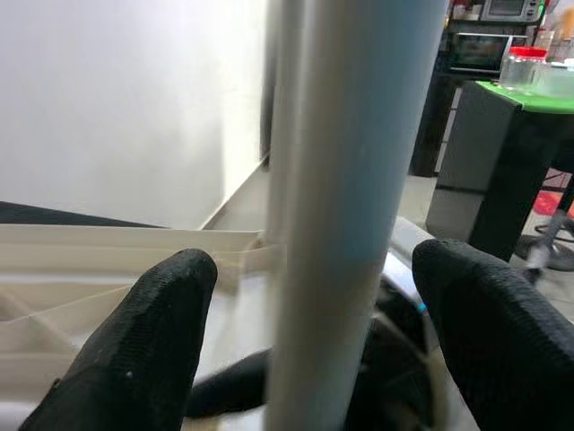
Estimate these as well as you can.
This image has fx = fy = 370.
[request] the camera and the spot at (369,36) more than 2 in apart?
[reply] yes
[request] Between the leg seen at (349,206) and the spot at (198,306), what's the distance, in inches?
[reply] 1.6 in
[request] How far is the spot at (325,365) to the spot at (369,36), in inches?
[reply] 3.0 in
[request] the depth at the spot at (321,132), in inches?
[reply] 2.9 in
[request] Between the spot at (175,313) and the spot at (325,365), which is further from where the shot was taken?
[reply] the spot at (325,365)
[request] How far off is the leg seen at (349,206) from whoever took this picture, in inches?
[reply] 3.1 in
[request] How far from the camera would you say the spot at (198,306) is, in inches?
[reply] 3.3 in
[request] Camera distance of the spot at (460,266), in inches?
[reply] 3.2 in
